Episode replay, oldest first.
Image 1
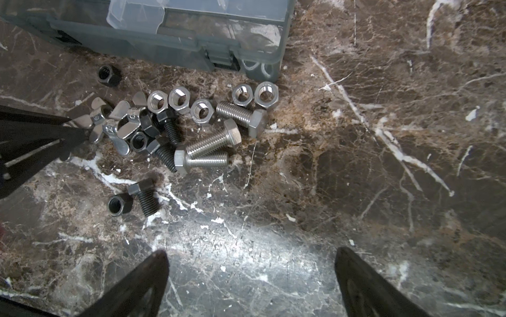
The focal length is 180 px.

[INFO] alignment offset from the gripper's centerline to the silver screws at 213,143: Left by 34 mm, then up by 25 mm.
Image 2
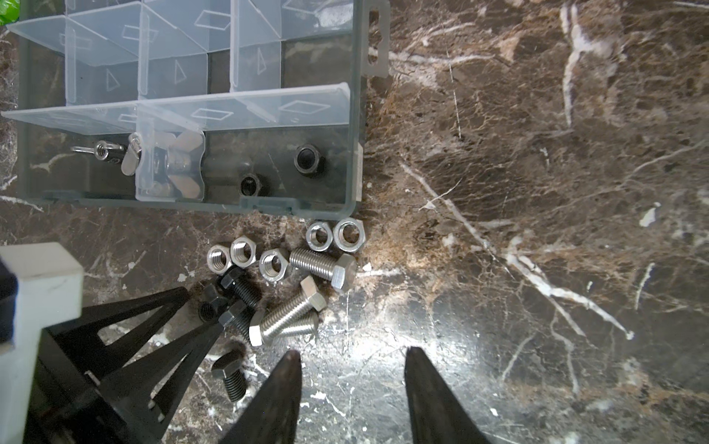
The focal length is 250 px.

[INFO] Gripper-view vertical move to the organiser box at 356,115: Up.
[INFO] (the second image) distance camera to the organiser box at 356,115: 142 mm.
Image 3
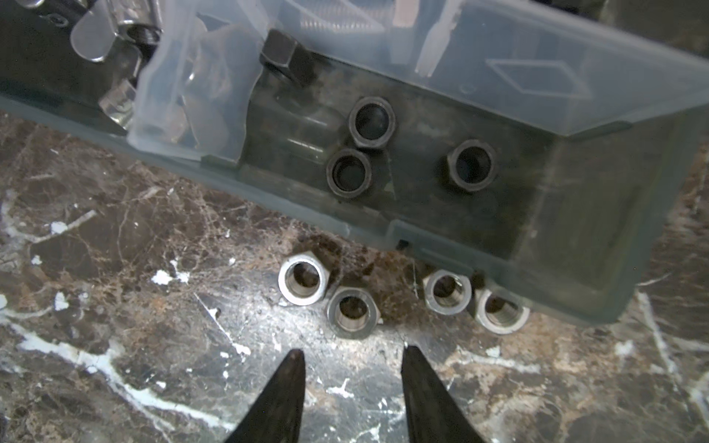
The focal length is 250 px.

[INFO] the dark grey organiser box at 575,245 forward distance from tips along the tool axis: 15 mm.
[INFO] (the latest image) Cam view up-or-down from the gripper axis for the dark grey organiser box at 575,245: Up.
